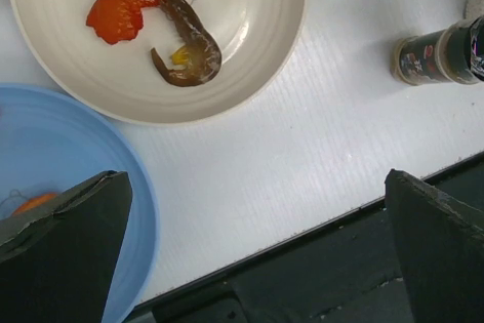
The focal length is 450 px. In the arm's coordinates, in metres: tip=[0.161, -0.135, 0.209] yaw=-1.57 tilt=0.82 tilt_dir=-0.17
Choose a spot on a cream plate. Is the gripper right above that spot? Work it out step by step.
Cream plate: pixel (96, 81)
Spot straight below the gripper: (216, 132)
Offset right in the picture ≈ -0.084 m
Offset up in the picture ≈ 0.038 m
Picture right, in the arm's axes = (cos(yaw), sin(yaw)) = (cos(-1.57), sin(-1.57)) = (0.001, -1.000)
Picture up, in the arm's axes = (-sin(yaw), cos(yaw)) = (1.000, 0.001)
Move = offset right × picture right + offset up × picture up = -0.084 × (0.001, -1.000) + 0.038 × (1.000, 0.001) = (0.038, 0.084) m
Goal = tip + move = (0.161, -0.135) + (0.038, 0.084) = (0.199, -0.051) m
Length of the move = √(0.038² + 0.084²) = 0.092 m
Lined up (within 0.02 m)? 0.092 ≥ 0.02, so no
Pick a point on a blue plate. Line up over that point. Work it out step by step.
Blue plate: pixel (25, 173)
Spot straight below the gripper: (216, 132)
Offset right in the picture ≈ -0.137 m
Offset up in the picture ≈ -0.027 m
Picture right, in the arm's axes = (cos(yaw), sin(yaw)) = (cos(-1.57), sin(-1.57)) = (0.001, -1.000)
Picture up, in the arm's axes = (-sin(yaw), cos(yaw)) = (1.000, 0.001)
Move = offset right × picture right + offset up × picture up = -0.137 × (0.001, -1.000) + (-0.027) × (1.000, 0.001) = (-0.027, 0.137) m
Goal = tip + move = (0.161, -0.135) + (-0.027, 0.137) = (0.134, 0.002) m
Length of the move = √((-0.027)² + 0.137²) = 0.140 m
Lined up before the move (within 0.02 m)? 0.140 ≥ 0.02, so no
